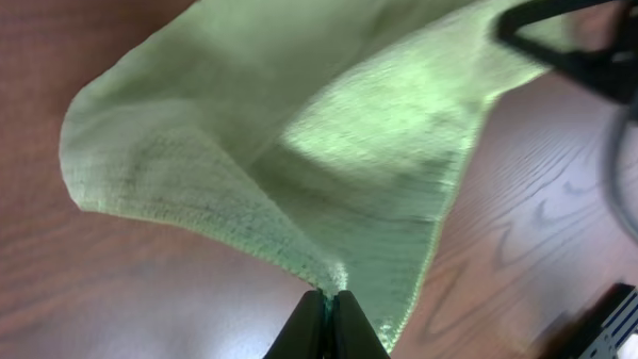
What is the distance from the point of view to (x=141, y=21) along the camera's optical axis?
0.959 feet

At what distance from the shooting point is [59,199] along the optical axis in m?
0.269

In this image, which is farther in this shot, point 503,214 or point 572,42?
point 503,214

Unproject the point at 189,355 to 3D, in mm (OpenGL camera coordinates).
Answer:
(-114, -154, -301)

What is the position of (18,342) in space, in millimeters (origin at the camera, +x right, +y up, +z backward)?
(-224, -122, -258)

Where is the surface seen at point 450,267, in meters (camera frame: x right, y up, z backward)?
(0.157, -0.106, -0.410)

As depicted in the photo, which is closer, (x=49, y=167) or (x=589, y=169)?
(x=49, y=167)

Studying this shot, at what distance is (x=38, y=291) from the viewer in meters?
0.263

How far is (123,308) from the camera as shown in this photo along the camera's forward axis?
28.3 centimetres

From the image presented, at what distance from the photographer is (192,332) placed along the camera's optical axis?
0.992ft

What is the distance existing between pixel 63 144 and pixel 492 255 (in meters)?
0.468

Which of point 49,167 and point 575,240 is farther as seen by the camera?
point 575,240

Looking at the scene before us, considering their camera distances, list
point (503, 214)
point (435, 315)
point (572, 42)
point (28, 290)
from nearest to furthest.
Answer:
point (572, 42)
point (28, 290)
point (435, 315)
point (503, 214)

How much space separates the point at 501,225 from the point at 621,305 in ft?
0.860

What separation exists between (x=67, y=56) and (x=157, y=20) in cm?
7.5

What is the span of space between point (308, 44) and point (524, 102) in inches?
12.40

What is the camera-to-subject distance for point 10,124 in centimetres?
25.9

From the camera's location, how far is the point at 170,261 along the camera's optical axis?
0.297 m

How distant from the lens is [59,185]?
26.9 centimetres

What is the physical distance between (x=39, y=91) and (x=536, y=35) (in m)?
0.345

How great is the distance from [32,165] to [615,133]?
742 millimetres

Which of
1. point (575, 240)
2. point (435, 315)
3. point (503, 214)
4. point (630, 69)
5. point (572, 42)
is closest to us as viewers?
point (630, 69)

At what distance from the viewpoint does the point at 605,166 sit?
526 millimetres
